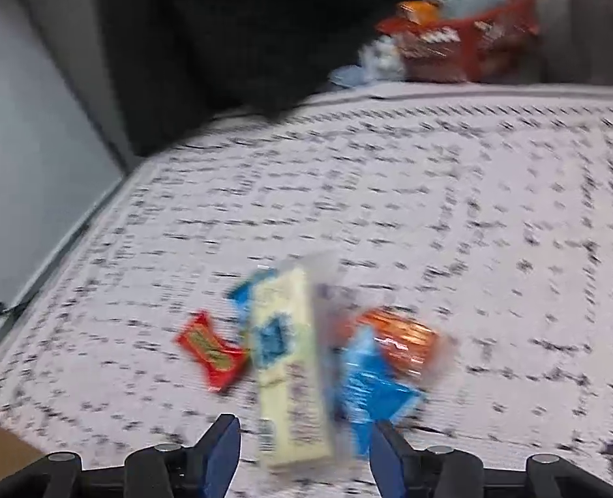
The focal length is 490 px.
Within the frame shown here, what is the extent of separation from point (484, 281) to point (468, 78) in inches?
11.38

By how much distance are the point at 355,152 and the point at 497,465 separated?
1.009 ft

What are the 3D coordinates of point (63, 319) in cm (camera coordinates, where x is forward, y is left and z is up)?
(43.3, 23.8, -6.3)

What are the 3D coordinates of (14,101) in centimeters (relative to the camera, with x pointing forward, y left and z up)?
(123.7, 87.3, 47.4)

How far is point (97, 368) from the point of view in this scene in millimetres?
366

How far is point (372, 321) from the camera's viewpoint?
27.2 cm

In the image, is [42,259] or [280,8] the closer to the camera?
[280,8]

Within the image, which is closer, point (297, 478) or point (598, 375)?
point (598, 375)

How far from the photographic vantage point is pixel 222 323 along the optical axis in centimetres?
34.7

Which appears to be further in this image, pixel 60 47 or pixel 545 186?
pixel 60 47

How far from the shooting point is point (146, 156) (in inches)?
24.27

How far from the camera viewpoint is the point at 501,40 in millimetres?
484

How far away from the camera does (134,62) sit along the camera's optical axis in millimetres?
526

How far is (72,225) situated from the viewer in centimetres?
145.8

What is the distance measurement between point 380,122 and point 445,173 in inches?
4.39

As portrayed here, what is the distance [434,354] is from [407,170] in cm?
18.4

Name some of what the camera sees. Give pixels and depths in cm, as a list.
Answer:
- small glossy red candy wrapper [210,351]: 31.8 cm
- orange packet [403,341]: 25.6 cm
- blue foil packet [371,396]: 23.4 cm

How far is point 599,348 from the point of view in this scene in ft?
0.727
